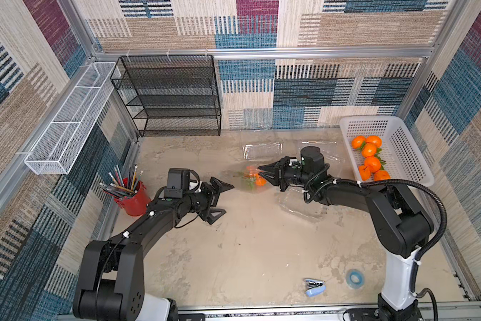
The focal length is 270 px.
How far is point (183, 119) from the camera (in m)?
1.214
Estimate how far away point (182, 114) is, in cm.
118.2
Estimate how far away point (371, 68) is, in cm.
104.1
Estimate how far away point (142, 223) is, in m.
0.558
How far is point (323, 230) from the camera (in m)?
0.926
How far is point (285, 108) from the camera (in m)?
1.191
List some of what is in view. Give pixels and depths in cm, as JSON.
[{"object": "orange pair with leaves", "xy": [359, 141], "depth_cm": 110.9}, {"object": "orange in middle container", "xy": [364, 170], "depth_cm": 102.6}, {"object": "black wire shelf rack", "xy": [167, 96], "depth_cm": 112.5}, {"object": "blue stapler", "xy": [314, 287], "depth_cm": 79.9}, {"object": "red pencil cup", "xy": [130, 191], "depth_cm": 93.1}, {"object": "blue tape roll", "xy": [354, 278], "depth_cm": 83.0}]
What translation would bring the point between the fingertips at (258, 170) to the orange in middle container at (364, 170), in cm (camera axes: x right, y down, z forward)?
40.3, 0.4, 10.9
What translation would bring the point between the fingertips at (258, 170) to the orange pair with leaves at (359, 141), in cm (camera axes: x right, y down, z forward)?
41.3, -10.8, 19.2
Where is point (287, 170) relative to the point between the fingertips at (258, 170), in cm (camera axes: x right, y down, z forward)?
9.0, -0.3, -6.6
